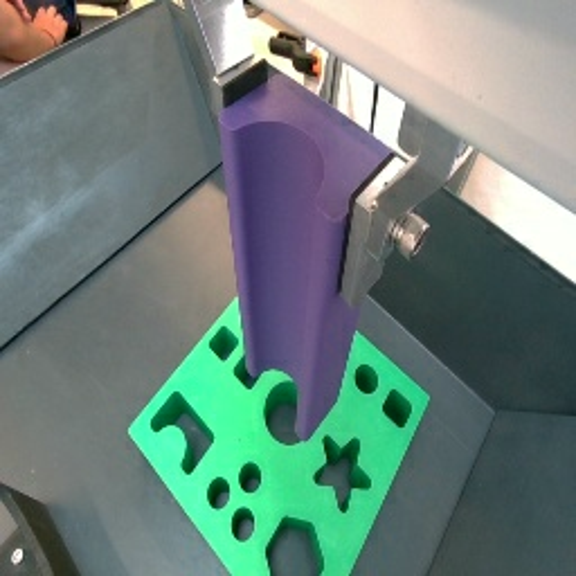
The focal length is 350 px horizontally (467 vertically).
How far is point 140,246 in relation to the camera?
1.721 ft

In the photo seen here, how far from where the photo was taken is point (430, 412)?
42.6 cm

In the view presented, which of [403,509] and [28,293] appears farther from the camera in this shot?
[28,293]

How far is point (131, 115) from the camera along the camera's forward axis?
52.6cm

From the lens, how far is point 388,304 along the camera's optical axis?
1.578 ft

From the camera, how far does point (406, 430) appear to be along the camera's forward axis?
36.6 cm

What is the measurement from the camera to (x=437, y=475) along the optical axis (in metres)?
0.39

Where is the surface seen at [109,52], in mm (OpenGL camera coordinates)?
(-251, 257, -506)

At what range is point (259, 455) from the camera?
35.1 centimetres

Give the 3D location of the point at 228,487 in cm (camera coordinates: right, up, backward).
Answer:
(-5.4, -15.2, -35.5)

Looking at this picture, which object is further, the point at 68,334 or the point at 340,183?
the point at 68,334

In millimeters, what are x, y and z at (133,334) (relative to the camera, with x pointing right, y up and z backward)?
(-195, -46, -462)

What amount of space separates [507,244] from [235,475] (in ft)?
1.05

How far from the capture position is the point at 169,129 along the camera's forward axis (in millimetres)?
557

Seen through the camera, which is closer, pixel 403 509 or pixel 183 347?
pixel 403 509

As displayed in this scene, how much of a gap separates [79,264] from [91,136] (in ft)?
0.46

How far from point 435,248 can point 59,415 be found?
0.46 meters

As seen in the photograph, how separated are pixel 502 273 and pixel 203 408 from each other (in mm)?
330

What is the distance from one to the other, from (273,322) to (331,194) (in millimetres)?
106

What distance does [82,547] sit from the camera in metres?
0.35

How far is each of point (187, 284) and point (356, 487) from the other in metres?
0.30

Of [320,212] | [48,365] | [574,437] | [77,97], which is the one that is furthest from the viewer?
[77,97]

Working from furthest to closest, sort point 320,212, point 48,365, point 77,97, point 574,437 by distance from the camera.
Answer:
point 77,97 → point 48,365 → point 574,437 → point 320,212
